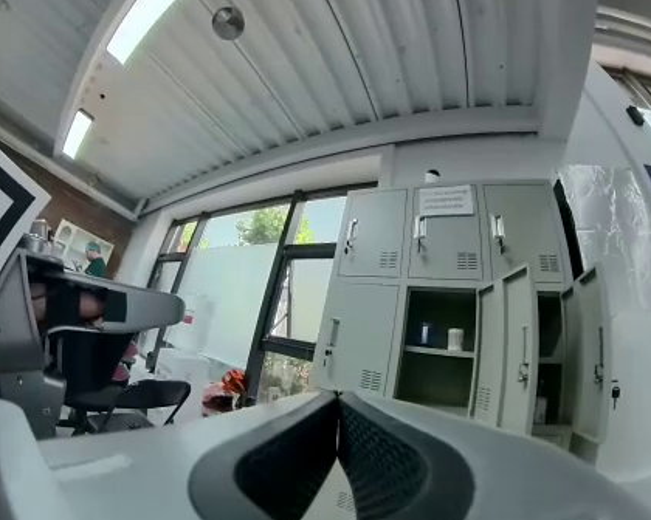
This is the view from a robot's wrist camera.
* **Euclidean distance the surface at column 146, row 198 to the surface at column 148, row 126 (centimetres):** 201
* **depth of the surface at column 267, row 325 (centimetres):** 185
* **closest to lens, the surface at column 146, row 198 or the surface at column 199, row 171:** surface at column 199, row 171
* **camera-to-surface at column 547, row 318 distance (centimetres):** 62
